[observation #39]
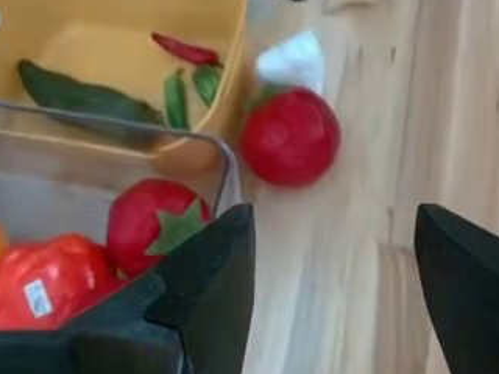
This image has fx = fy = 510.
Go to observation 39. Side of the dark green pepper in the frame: left.
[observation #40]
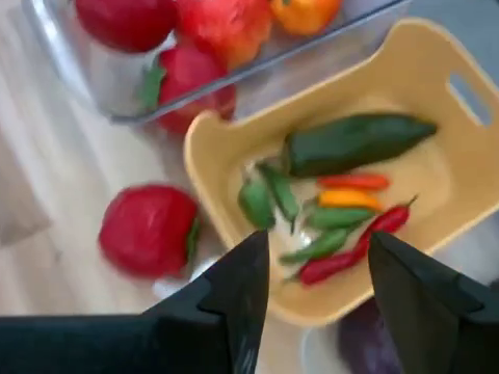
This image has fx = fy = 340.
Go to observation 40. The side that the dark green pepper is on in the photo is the right.
